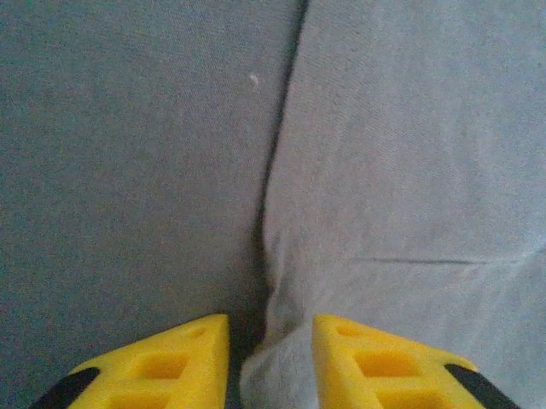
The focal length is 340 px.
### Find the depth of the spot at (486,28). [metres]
about 0.121 m

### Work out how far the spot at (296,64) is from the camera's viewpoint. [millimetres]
about 86 mm

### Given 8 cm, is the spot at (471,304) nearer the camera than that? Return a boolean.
false

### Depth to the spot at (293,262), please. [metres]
about 0.105 m

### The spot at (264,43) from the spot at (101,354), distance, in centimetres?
about 8.6 cm

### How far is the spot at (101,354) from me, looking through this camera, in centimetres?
about 8.2 cm

